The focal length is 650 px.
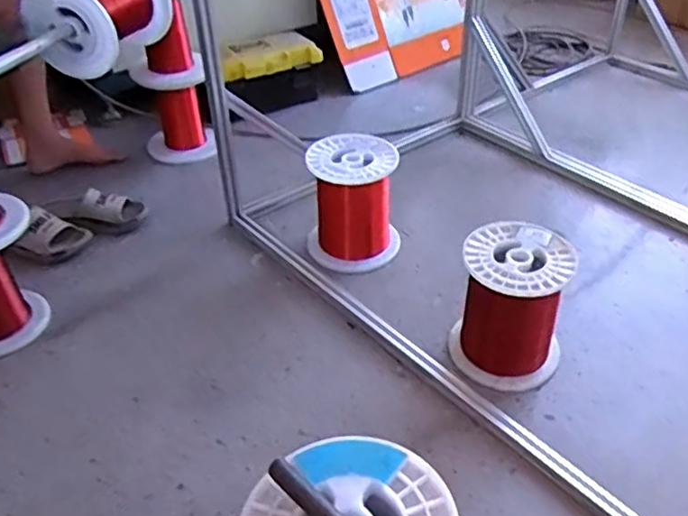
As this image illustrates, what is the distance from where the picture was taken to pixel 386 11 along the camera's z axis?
2155mm

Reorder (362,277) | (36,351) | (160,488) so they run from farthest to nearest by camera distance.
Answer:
(362,277) > (36,351) > (160,488)

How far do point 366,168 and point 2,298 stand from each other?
763 mm

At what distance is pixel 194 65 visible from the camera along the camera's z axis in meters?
1.686

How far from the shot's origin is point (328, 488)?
53.4cm

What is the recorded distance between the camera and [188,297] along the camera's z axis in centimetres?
143.1

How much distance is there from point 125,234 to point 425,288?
0.699 m

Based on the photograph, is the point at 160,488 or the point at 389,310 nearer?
the point at 160,488

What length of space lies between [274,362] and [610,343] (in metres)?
0.643

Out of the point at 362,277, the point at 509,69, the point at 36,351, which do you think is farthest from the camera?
the point at 509,69

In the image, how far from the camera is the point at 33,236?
1437 millimetres

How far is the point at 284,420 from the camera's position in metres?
1.111

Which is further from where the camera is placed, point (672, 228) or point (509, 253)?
point (672, 228)

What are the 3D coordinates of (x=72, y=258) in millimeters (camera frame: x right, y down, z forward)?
(-588, 2, 1474)

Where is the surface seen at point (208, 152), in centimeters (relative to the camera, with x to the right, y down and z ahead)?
(-36.8, -28.9, 183.0)

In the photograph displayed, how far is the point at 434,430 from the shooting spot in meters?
1.099

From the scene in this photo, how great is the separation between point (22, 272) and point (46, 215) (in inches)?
5.40

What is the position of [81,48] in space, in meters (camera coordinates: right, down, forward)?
(-0.540, -0.435, 1.402)

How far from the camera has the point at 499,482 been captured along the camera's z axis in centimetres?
102.6

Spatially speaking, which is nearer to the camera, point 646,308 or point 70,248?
point 646,308

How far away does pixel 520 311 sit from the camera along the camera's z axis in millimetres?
1092

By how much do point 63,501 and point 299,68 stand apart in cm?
138.3

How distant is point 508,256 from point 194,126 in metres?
1.047
